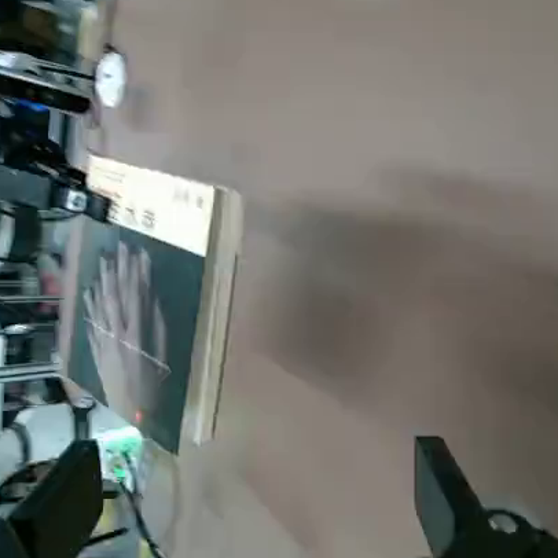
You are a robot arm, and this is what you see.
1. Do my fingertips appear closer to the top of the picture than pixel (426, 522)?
Yes.
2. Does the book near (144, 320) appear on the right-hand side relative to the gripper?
No.
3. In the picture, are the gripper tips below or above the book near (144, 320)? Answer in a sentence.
In the picture, the gripper tips are below the book near (144, 320).
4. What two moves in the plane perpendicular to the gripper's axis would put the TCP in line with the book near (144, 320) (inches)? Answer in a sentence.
Shift 4.4 inches left and 1.2 inches down.
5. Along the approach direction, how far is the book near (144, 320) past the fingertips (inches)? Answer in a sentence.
I'd say 10.8 inches.
